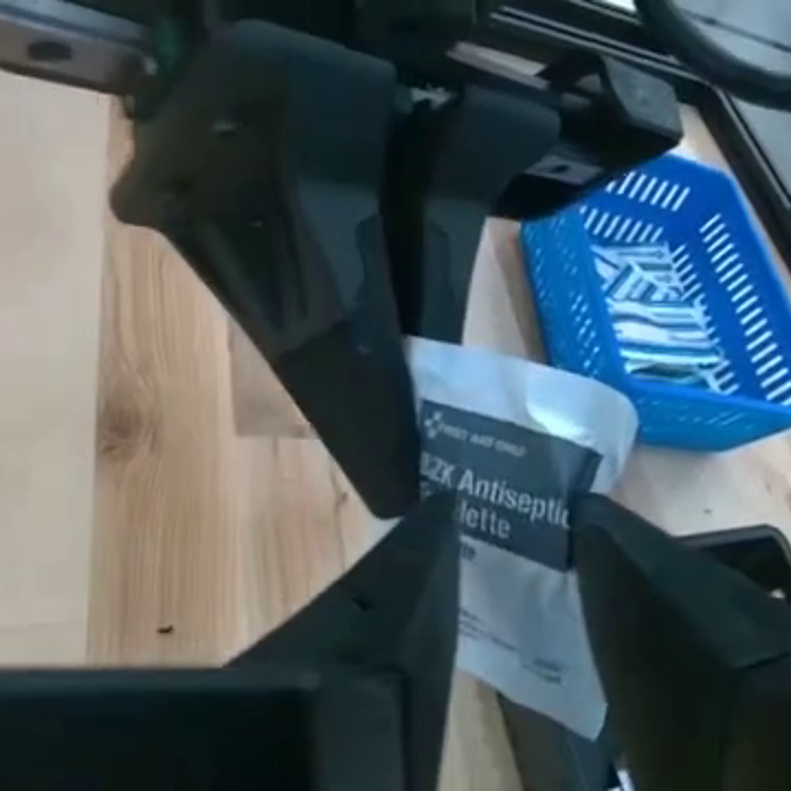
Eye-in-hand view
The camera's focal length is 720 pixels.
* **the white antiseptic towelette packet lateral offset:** Left: 2mm.
